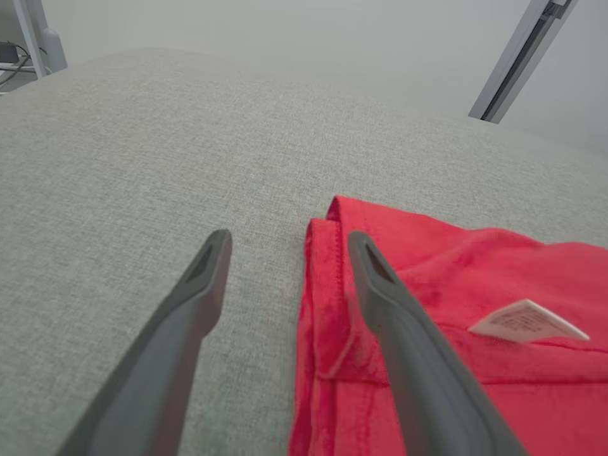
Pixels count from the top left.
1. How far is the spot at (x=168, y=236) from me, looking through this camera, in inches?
6.3 inches.
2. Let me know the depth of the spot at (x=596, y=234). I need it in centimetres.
21.9 centimetres.
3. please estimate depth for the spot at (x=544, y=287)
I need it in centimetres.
16.9 centimetres.
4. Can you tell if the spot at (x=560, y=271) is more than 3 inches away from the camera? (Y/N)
Y.
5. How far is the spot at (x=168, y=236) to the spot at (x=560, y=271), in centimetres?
21.8 centimetres.
